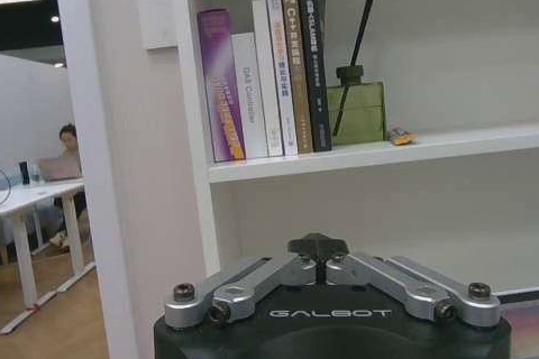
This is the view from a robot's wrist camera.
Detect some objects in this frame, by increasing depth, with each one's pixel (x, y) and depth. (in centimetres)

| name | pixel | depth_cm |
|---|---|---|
| purple book | [215, 26] | 58.8 |
| white book | [246, 64] | 59.2 |
| small orange object | [396, 136] | 61.9 |
| green glass bottle | [364, 119] | 66.2 |
| laptop | [62, 167] | 408.8 |

